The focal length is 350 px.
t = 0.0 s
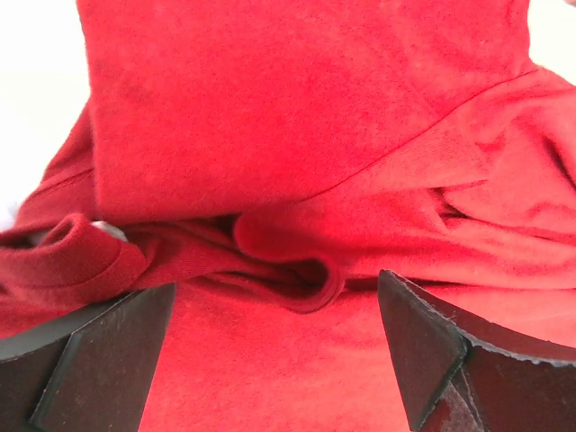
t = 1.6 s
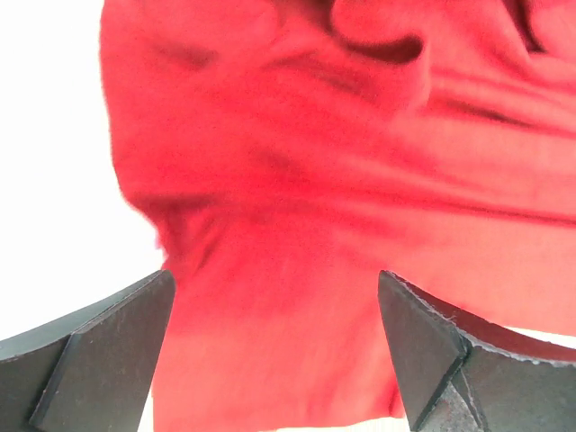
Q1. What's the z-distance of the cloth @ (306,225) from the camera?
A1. Around 0.200 m.

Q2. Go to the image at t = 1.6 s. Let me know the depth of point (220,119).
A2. Around 0.166 m.

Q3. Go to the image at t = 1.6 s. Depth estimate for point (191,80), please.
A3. Around 0.157 m.

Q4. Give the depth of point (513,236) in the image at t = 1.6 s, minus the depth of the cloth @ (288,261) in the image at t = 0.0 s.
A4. 0.101 m.

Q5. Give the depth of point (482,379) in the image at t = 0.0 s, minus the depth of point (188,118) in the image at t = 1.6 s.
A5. -0.094 m.

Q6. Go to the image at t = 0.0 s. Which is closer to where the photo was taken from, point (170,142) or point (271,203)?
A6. Point (170,142).

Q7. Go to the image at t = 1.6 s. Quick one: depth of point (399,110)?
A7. Around 0.188 m.

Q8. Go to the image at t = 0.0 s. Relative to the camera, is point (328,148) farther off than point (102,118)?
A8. Yes.

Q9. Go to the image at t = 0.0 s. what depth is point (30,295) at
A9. Around 0.100 m.

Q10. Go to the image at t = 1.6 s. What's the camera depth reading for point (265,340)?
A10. Around 0.225 m.

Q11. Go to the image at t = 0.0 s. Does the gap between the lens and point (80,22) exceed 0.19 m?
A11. No.

